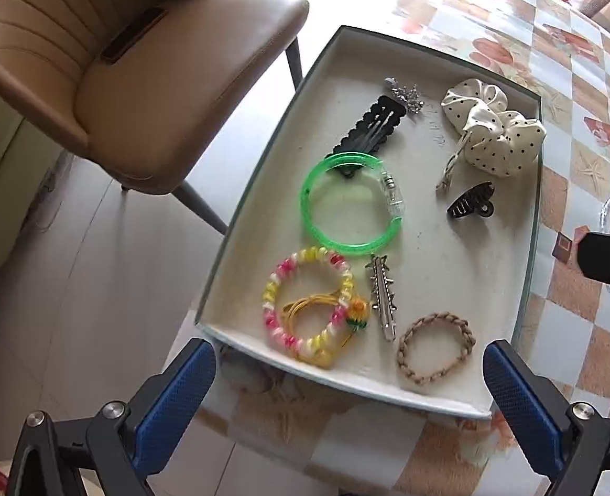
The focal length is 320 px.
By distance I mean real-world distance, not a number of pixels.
Q1. How far is it from pixel column 317, row 194 over to pixel column 159, row 150? Round it. Write numbers in words.
A1. Thirty-one centimetres.

Q2. How far is pixel column 159, row 150 from me, looking through this camera? Round it. Write numbers in words.
A2. Forty-three centimetres.

Q3. Measure pixel column 609, row 109 to pixel column 224, row 301, straight line. Round it. Write numbers in words.
A3. Fifty centimetres.

Q4. distance from camera to pixel column 317, row 194? Round it. Write numbers in words.
A4. Twenty-five centimetres.

Q5. Along the viewing direction, how far away is pixel column 540, row 292? Round it. Write numbers in words.
A5. Twenty-two centimetres.

Q6. Say the depth of pixel column 410, row 337. Round it. Write numbers in words.
A6. Twenty-two centimetres.

Q7. how far apart pixel column 540, row 292 and pixel column 432, row 495
Round it. Write numbers in words.
A7. Nineteen centimetres.

